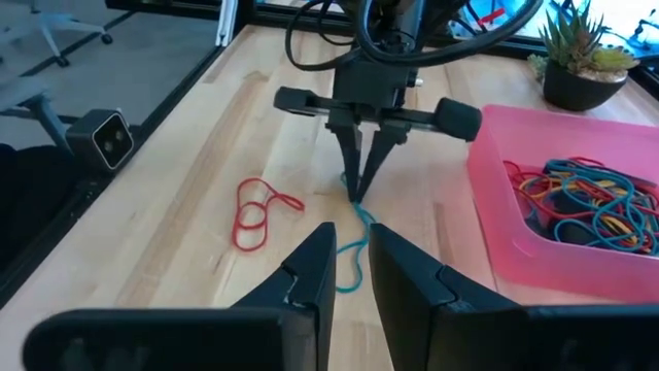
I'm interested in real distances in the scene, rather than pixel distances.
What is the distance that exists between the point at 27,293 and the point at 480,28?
2.346ft

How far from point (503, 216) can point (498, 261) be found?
3.9 cm

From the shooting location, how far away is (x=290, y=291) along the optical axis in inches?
2.47

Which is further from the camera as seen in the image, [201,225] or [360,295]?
[201,225]

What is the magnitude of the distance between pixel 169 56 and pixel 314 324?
8.036 ft

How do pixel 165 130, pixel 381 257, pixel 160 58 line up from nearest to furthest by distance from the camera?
1. pixel 381 257
2. pixel 165 130
3. pixel 160 58

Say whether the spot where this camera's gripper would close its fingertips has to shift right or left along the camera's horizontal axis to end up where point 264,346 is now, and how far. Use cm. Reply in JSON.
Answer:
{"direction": "left", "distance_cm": 1.7}

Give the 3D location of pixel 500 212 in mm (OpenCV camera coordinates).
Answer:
(145, 25, 281)

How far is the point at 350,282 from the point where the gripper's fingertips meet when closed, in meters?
0.171

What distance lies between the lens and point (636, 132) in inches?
13.94

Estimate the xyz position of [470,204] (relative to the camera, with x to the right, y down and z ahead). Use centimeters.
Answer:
(14.5, 2.2, 34.2)

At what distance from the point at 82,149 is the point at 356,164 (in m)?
0.248

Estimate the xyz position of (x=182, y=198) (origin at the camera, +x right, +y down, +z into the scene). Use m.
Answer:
(-0.138, 0.015, 0.318)

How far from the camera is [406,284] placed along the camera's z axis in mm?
75

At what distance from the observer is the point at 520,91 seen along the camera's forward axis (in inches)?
20.99

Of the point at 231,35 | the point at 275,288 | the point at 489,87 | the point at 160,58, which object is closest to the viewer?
the point at 275,288

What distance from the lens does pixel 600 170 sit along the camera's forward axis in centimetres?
33.5

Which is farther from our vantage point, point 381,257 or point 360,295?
point 360,295

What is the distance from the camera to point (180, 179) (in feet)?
1.097

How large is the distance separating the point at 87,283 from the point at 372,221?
236 millimetres

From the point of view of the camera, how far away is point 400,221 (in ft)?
1.048

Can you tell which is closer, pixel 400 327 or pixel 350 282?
pixel 400 327

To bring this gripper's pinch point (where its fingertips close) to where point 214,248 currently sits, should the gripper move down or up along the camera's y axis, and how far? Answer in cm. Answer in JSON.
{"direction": "down", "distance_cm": 3.7}

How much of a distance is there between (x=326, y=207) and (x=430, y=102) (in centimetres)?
26.0

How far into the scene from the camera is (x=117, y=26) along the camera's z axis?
2.396 metres

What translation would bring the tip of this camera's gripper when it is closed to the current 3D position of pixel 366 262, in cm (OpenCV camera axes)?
(2.2, 4.8, 17.4)

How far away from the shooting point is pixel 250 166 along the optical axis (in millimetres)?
356
